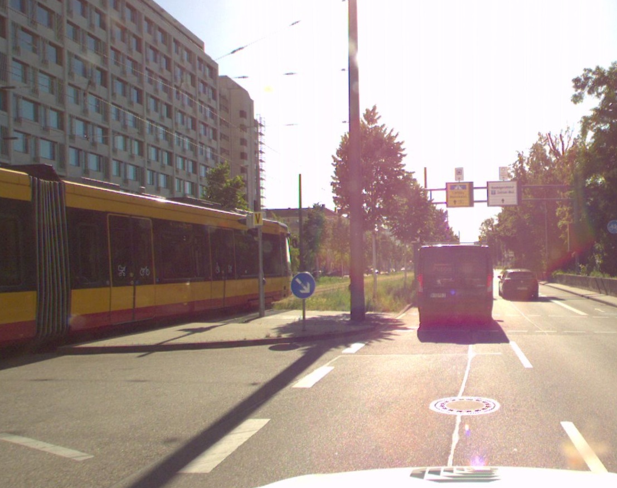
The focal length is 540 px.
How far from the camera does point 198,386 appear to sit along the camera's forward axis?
7671 millimetres

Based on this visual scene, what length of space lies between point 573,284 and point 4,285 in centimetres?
3082

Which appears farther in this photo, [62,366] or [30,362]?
[30,362]

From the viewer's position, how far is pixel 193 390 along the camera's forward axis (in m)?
7.27

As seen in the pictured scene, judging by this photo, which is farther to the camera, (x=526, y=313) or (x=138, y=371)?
(x=526, y=313)

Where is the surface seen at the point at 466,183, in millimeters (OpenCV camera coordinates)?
(10821, -4113, 35271)

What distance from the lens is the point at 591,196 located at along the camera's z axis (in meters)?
32.3

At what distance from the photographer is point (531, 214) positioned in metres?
50.9

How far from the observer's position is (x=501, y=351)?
9317mm

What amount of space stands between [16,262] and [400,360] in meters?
6.92

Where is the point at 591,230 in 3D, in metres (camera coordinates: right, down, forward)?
(19.75, -1.00, 34.38)

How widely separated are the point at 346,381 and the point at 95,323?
22.9 ft

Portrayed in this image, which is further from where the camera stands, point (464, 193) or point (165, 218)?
point (464, 193)

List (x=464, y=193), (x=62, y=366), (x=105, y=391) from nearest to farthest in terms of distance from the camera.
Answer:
(x=105, y=391) → (x=62, y=366) → (x=464, y=193)

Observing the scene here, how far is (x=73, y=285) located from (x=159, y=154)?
5901 centimetres

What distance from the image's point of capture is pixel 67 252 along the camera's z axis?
479 inches

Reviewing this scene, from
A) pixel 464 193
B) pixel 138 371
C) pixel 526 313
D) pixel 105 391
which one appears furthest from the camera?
pixel 464 193

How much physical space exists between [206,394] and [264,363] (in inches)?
80.5

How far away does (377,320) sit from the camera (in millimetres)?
15766

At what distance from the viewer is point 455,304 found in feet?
43.7

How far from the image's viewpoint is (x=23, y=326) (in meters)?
11.1

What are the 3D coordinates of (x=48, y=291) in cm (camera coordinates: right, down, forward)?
(-452, 89, 1148)

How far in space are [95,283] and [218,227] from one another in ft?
17.4
